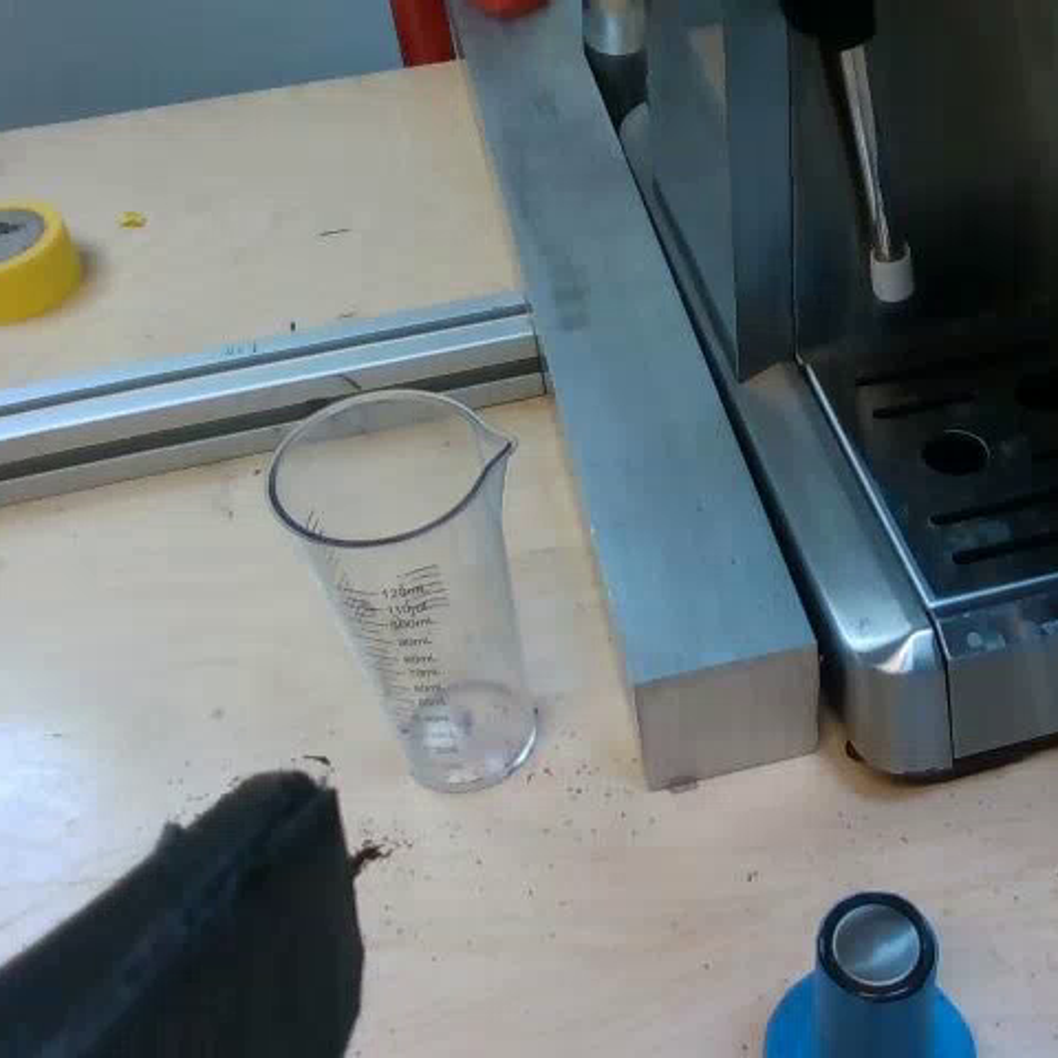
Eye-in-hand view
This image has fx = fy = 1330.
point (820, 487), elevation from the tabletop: 53 mm
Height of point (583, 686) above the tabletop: 0 mm
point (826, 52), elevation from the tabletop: 153 mm
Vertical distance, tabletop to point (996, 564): 55 mm
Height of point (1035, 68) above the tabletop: 138 mm
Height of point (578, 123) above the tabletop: 48 mm
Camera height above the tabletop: 324 mm
